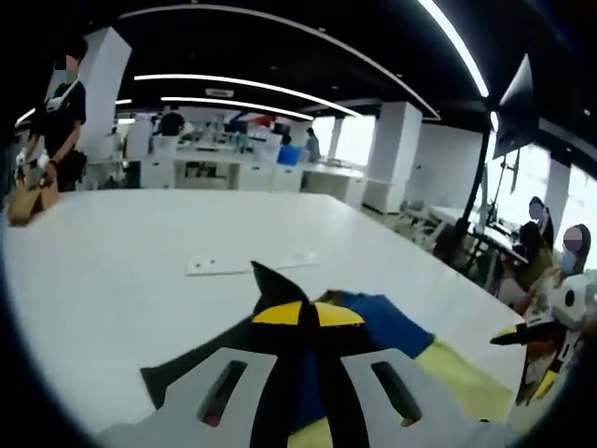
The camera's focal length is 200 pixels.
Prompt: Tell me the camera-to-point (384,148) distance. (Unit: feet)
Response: 12.9

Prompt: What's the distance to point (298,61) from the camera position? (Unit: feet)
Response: 9.6

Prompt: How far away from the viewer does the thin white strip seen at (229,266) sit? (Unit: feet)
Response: 1.2

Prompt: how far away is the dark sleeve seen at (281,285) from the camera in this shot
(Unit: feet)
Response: 0.5

